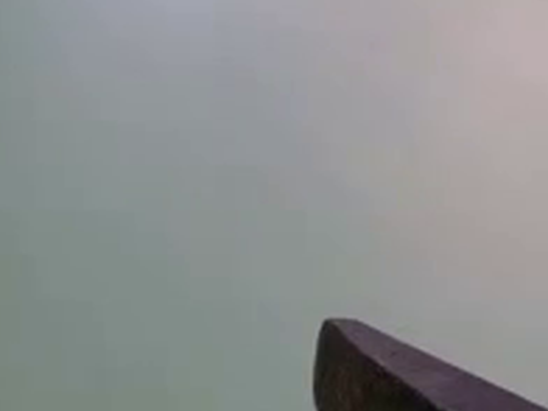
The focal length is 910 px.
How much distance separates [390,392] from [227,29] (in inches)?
13.11

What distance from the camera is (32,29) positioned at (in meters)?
0.41

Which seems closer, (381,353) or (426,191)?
(381,353)

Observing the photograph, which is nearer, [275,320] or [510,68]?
[275,320]

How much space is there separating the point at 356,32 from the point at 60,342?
0.682 ft

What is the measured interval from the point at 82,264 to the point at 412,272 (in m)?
0.11

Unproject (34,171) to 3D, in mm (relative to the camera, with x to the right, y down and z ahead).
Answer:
(-89, -13, 339)

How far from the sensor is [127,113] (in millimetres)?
369

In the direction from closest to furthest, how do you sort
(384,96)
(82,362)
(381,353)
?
(381,353) → (82,362) → (384,96)

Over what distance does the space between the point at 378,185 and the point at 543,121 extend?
75mm

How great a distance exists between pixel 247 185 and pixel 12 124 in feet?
0.32

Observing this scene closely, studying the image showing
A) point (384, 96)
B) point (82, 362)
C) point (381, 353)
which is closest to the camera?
point (381, 353)

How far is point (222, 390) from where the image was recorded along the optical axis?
274mm

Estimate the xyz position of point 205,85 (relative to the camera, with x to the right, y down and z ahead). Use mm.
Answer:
(-29, -49, 387)

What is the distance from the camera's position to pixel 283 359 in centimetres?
28.5

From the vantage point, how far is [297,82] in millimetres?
392

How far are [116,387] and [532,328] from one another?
12.6cm

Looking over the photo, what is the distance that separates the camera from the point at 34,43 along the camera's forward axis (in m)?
0.40

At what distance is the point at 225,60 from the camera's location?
40.0 cm

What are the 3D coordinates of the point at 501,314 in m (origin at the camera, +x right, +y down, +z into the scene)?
(0.066, 0.033, 0.307)

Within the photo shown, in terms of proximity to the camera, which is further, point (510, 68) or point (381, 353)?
point (510, 68)

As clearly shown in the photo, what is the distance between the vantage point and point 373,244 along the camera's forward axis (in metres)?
0.32

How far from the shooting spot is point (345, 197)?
342 millimetres
